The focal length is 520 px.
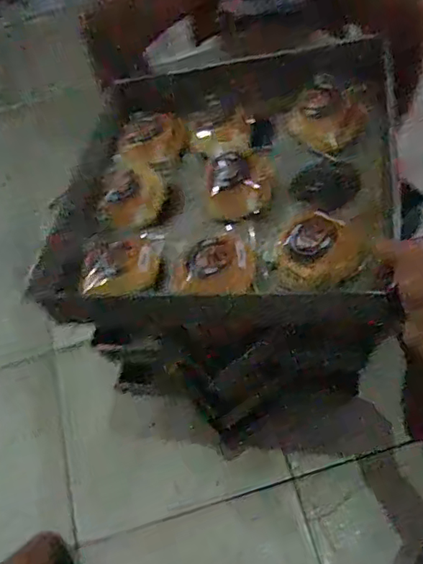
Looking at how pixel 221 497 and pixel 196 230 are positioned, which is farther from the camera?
pixel 221 497

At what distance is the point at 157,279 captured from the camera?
65.5cm

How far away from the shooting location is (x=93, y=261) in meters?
0.66

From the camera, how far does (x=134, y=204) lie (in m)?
0.72

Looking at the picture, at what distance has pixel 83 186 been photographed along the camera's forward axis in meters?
0.73

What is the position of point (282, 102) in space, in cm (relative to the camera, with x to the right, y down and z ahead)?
(10.0, -25.0, 75.4)

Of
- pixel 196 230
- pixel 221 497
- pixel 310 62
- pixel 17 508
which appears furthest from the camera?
pixel 17 508

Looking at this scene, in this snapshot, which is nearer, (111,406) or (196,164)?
(196,164)

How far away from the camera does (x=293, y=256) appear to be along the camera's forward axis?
1.965 feet

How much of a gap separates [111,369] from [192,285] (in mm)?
444

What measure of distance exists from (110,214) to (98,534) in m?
0.58

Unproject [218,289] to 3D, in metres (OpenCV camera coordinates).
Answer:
(0.008, 0.009, 0.595)

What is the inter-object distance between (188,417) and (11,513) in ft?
1.66

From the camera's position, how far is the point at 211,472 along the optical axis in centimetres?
95.1

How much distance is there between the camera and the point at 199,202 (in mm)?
708

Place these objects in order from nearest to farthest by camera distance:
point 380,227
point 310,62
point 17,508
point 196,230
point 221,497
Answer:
point 380,227 → point 196,230 → point 310,62 → point 221,497 → point 17,508

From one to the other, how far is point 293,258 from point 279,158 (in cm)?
18.7

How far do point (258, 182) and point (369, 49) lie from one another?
0.23 meters

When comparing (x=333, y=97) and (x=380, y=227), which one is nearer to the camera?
(x=380, y=227)

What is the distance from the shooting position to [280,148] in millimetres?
726

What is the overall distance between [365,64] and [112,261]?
416 mm

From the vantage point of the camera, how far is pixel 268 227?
669 mm

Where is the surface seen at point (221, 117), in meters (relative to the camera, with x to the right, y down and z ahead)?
(0.016, -0.239, 0.786)
